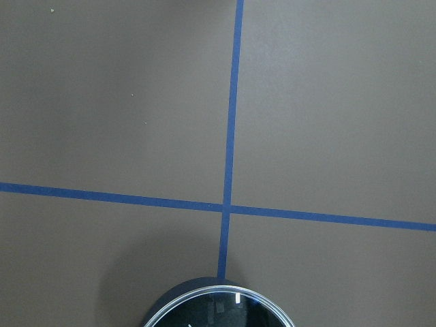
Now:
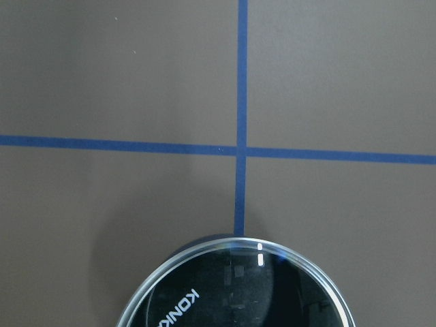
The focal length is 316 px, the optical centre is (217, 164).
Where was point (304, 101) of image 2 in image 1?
[277, 171]
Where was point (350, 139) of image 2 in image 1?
[311, 203]
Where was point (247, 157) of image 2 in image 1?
[231, 213]
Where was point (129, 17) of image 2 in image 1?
[144, 96]
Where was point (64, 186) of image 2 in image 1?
[80, 231]
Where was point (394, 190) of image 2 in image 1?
[344, 245]
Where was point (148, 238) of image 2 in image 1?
[147, 278]
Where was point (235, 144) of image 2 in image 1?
[221, 202]
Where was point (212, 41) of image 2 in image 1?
[208, 120]
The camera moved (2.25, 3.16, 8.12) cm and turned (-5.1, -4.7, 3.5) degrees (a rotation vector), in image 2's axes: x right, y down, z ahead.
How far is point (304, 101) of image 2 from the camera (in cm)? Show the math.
In image 1: (277, 171)
Lens distortion: small
With the camera's turn undone = (277, 171) rotated by (5.1, 4.7, -3.5) degrees = (304, 138)
Disparity in y = 138 - 101 = 37 px
Pixels from centre = 138 - 164 = -26 px
Depth = (focal length * move down - pixels from centre * move ahead) / disparity = (316 * 3.16 - (-26) * 8.12) / 37 = (998.56 - (-211.12)) / 37 = 1209.68 / 37 = 32.7 cm
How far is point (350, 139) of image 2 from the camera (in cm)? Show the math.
In image 1: (311, 203)
Lens distortion: small
With the camera's turn undone = (311, 203) rotated by (5.1, 4.7, -3.5) degrees = (341, 169)
Disparity in y = 169 - 139 = 30 px
Pixels from centre = 169 - 164 = 5 px
Depth = (focal length * move down - pixels from centre * move ahead) / disparity = (316 * 3.16 - 5 * 8.12) / 30 = (998.56 - 40.6) / 30 = 957.96 / 30 = 31.9 cm
